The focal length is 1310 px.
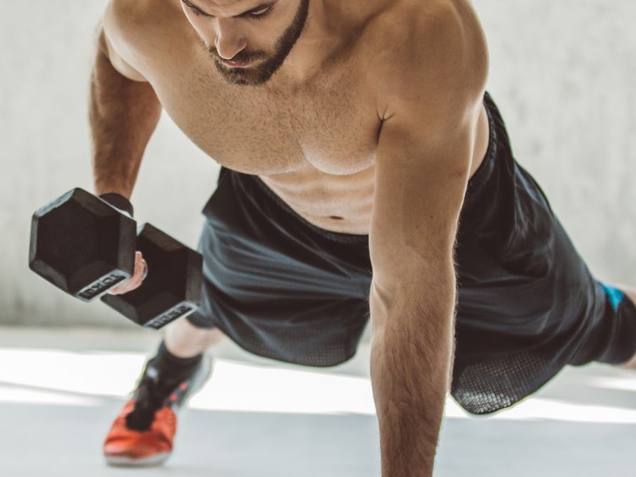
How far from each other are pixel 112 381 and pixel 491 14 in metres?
1.72

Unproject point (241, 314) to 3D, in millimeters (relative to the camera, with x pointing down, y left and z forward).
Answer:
(115, 116, 1981)

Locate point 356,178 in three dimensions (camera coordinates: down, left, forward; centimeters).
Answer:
(-8, -5, 166)

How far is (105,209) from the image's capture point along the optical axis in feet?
5.08

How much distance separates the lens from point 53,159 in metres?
4.13

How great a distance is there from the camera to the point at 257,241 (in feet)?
6.22

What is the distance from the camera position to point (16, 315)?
4.16 m

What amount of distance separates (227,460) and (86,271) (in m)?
0.81

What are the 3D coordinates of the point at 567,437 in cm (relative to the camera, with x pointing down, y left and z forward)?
(38, -48, 254)

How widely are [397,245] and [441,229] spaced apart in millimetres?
50

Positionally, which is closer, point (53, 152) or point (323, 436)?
point (323, 436)

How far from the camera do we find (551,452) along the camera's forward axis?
238cm

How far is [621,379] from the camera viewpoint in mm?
3365

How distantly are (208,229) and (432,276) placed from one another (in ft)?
2.17

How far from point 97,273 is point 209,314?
0.53 meters

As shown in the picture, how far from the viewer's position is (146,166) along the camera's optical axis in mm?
4111

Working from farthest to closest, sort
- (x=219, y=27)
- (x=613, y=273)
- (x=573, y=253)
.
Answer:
(x=613, y=273) > (x=573, y=253) > (x=219, y=27)

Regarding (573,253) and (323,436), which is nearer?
(573,253)

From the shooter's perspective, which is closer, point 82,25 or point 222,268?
point 222,268

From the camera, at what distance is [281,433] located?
8.23 ft

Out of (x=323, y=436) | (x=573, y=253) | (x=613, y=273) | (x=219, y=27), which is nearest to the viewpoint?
(x=219, y=27)

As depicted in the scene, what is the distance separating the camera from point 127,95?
177cm

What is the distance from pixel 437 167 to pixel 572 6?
2779mm
